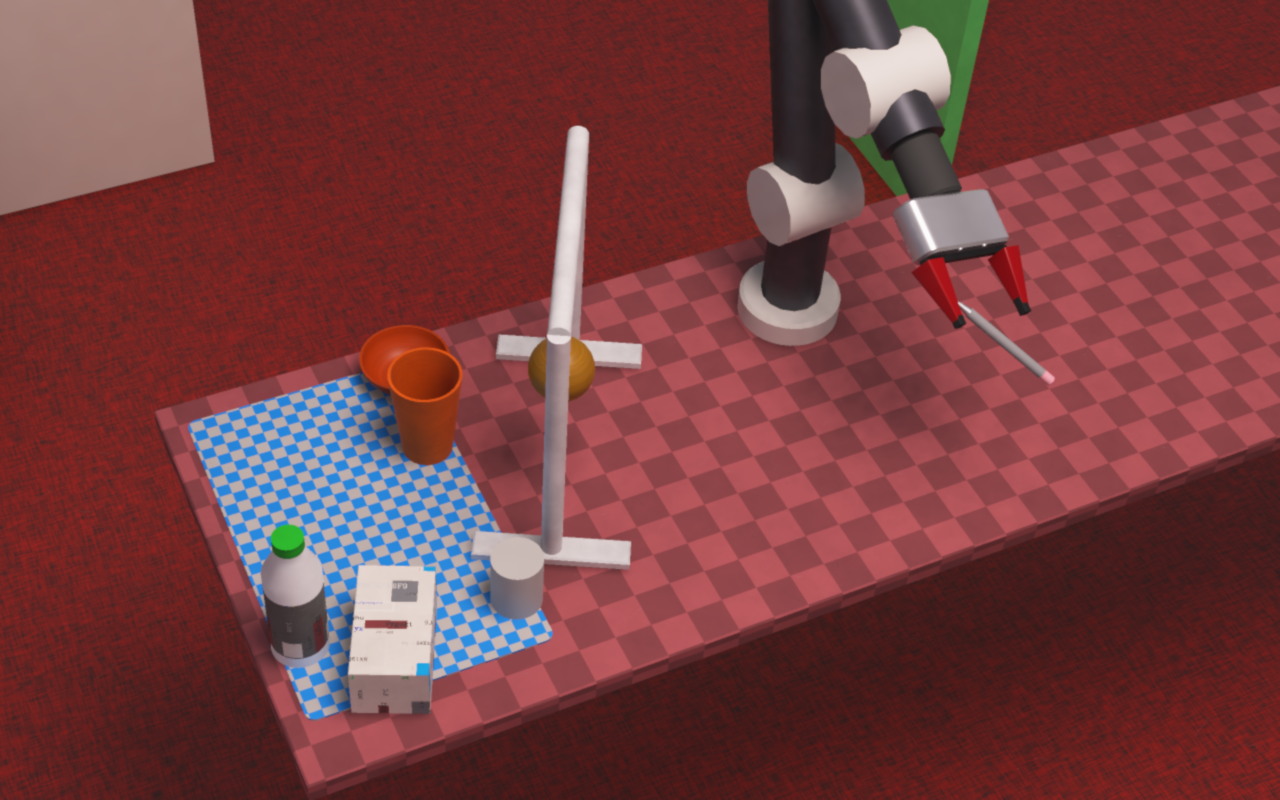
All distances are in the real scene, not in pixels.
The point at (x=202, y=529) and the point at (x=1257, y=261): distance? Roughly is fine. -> Roughly 1.3 metres.
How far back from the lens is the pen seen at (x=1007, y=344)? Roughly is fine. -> Roughly 1.9 metres.
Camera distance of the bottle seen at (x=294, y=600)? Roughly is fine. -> Roughly 1.8 metres.
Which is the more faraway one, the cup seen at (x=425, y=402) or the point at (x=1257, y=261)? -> The point at (x=1257, y=261).
